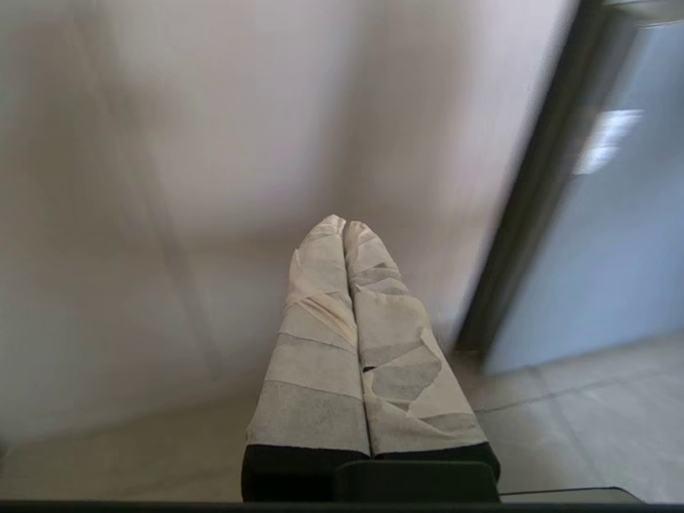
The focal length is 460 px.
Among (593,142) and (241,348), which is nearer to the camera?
(593,142)

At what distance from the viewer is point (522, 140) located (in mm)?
705

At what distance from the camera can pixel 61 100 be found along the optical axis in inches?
17.97

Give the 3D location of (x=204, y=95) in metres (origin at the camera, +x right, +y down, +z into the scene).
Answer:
(-0.152, -0.177, 0.500)

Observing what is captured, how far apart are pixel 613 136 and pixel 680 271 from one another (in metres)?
0.487

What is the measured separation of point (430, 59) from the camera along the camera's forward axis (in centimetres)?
55.4

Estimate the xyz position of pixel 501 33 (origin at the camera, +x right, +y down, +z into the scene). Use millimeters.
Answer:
(184, -259, 558)

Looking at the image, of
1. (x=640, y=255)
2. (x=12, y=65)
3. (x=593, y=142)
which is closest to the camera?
(x=12, y=65)

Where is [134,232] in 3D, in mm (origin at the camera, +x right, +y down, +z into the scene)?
(-280, -32, 604)

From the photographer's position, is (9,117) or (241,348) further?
(241,348)

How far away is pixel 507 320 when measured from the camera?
898mm

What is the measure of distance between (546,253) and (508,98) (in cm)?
26.5

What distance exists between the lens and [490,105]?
630 millimetres

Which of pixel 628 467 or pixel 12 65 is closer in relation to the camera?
pixel 12 65

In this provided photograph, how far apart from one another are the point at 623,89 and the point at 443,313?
1.742 ft

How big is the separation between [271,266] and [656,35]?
550mm

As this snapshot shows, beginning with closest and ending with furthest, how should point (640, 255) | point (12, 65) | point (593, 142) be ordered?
point (12, 65)
point (593, 142)
point (640, 255)

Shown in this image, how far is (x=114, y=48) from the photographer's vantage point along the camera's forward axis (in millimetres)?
438

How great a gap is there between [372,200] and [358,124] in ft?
0.447

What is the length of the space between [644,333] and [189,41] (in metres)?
1.157

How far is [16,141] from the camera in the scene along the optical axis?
0.470 meters

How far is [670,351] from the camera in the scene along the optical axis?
3.727 ft

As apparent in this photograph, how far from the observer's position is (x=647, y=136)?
630 millimetres
